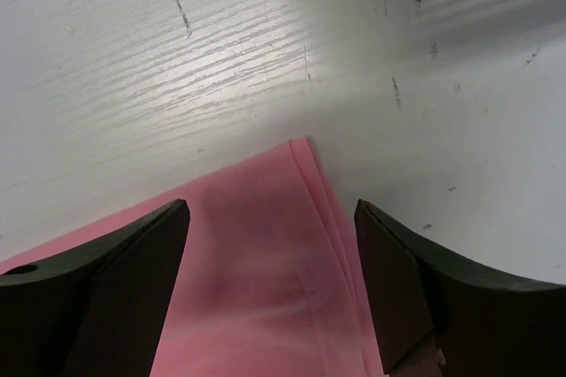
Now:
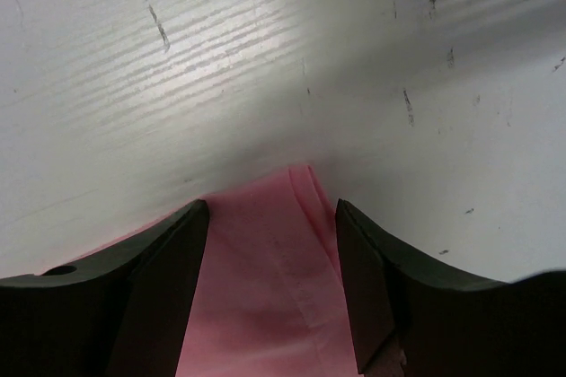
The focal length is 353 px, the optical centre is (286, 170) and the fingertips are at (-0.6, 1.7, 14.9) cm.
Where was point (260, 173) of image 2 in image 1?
[264, 145]
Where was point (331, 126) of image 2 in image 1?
[328, 106]
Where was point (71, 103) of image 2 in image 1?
[105, 80]
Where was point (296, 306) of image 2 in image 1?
[292, 269]
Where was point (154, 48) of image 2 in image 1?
[178, 35]
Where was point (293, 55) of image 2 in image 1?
[297, 43]
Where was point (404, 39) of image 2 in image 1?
[393, 32]
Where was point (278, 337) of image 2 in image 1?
[274, 298]
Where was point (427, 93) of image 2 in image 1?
[413, 81]
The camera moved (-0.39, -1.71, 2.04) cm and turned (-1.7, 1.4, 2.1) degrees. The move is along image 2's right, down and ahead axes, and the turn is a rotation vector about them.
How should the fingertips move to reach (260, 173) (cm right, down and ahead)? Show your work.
Match in image 1: (264, 145)
Lens distortion: small
With the camera's turn undone = (264, 145) rotated by (1.7, -1.4, -2.1) degrees = (254, 135)
Disparity in y = 135 - 173 = -38 px
Pixels from centre = 135 - 170 = -35 px
Depth = (focal length * move down - pixels from centre * move ahead) / disparity = (353 * (-1.71) - (-35) * 2.04) / (-38) = (-603.63 - (-71.4)) / (-38) = -532.23 / (-38) = 14.0 cm
Right of the camera = (x - centre x) * depth / focal length = (260 - 286) * 14.0 / 353 = -1.0 cm
Down from the camera = (y - centre y) * depth / focal length = (173 - 170) * 14.0 / 353 = 0.1 cm
From the fingertips = (right, down, depth) - fingertips = (-1.0, 0.1, 14.0) - (-0.6, 1.7, 14.9) = (-0.4, -1.6, -0.9) cm
Would closing now pinch that exact spot? maybe
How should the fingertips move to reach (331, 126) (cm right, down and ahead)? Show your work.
Match in image 1: (328, 106)
Lens distortion: small
With the camera's turn undone = (328, 106) rotated by (1.7, -1.4, -2.1) degrees = (317, 94)
Disparity in y = 94 - 126 = -32 px
Pixels from centre = 94 - 170 = -76 px
Depth = (focal length * move down - pixels from centre * move ahead) / disparity = (353 * (-1.71) - (-76) * 2.04) / (-32) = (-603.63 - (-155.04)) / (-32) = -448.59 / (-32) = 14.0 cm
Right of the camera = (x - centre x) * depth / focal length = (331 - 286) * 14.0 / 353 = 1.8 cm
Down from the camera = (y - centre y) * depth / focal length = (126 - 170) * 14.0 / 353 = -1.7 cm
From the fingertips = (right, down, depth) - fingertips = (1.8, -1.7, 14.0) - (-0.6, 1.7, 14.9) = (2.4, -3.4, -0.9) cm
Would closing now pinch that exact spot? no
